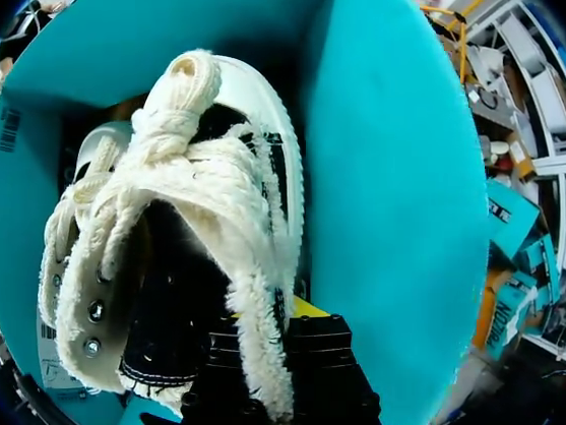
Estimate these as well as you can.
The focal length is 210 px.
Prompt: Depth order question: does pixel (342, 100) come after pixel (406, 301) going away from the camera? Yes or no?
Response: Yes.

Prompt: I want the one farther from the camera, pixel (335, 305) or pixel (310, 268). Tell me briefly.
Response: Between pixel (335, 305) and pixel (310, 268), the more distant from the lens is pixel (310, 268).

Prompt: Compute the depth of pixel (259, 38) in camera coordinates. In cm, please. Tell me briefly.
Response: Pixel (259, 38) appears at a camera distance of 13.0 cm.

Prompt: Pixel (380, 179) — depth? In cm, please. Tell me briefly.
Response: Relative to the camera, pixel (380, 179) sits at a depth of 7.5 cm.

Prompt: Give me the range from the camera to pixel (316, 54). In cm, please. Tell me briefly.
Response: The z-distance from the camera to pixel (316, 54) is 11.3 cm.

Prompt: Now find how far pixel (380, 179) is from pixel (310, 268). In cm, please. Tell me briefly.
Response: Straight-line distance, pixel (310, 268) to pixel (380, 179): 9.6 cm.

